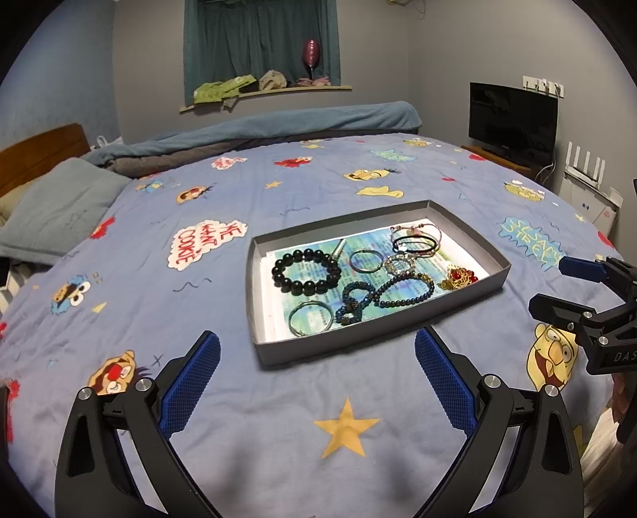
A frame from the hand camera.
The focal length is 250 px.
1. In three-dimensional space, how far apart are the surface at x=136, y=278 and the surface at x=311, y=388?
about 33.2 centimeters
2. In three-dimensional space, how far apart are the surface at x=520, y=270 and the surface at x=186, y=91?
about 246.5 centimeters
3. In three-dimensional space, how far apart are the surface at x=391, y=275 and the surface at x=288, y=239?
about 15.5 centimeters
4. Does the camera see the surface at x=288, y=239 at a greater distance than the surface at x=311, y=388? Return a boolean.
true
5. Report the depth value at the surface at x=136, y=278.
about 32.3 centimeters
